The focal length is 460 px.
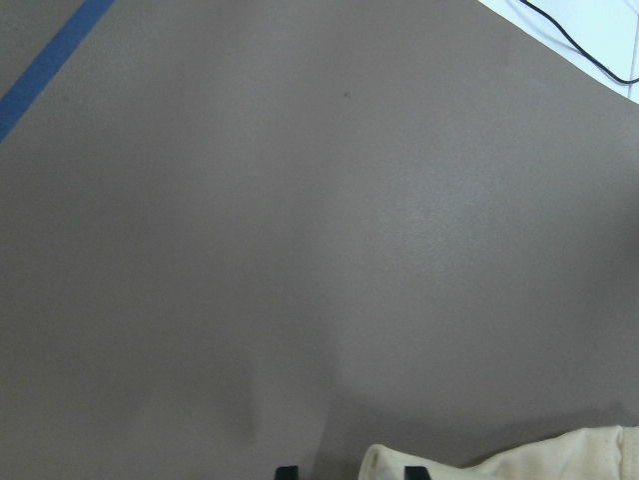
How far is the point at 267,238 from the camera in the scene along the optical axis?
0.21 m

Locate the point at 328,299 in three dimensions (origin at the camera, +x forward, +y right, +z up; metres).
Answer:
(0.208, 0.004, -0.025)

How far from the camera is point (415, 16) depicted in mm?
274

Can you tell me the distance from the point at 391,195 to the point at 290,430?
4.74 inches

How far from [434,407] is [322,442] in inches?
2.18

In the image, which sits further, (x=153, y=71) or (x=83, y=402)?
(x=153, y=71)

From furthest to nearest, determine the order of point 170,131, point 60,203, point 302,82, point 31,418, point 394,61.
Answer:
point 394,61
point 302,82
point 170,131
point 60,203
point 31,418

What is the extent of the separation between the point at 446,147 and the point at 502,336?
0.10m

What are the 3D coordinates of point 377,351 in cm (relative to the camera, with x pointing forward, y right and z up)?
(21.0, 2.6, -4.9)

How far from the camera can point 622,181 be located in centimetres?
29.5

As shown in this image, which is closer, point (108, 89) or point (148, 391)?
point (148, 391)

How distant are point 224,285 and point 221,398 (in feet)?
0.15

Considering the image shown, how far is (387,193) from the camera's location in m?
0.23

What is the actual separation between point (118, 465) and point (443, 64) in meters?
0.26

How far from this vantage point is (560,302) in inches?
9.92

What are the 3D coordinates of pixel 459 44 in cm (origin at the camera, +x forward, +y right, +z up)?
(28.0, 8.4, 12.0)

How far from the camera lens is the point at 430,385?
0.700 feet

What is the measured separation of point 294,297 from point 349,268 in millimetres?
31

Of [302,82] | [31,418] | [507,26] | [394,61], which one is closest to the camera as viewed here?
[31,418]

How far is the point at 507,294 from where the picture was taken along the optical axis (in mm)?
242

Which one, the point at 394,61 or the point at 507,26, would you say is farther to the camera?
the point at 507,26

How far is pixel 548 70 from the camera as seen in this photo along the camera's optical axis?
30.0 centimetres

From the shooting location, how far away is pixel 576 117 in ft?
0.97
